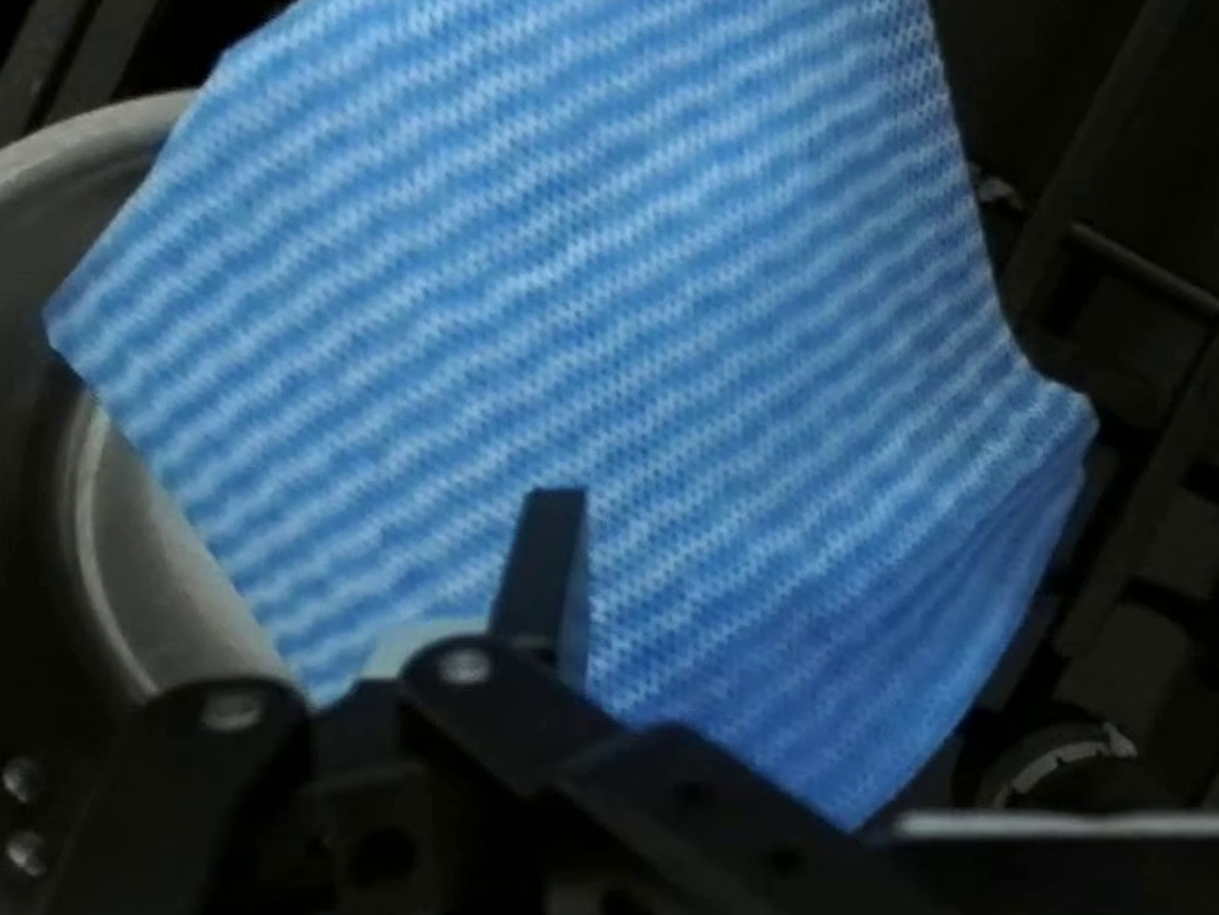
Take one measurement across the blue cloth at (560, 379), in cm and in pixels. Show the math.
Actual span ~ 13.6 cm
Edges: (182, 506), (979, 239)
Span in pixels = sqrt((979 - 182)**2 + (506 - 239)**2) = 841 px
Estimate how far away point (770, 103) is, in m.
0.20
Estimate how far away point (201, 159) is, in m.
0.18
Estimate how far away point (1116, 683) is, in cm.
31.8
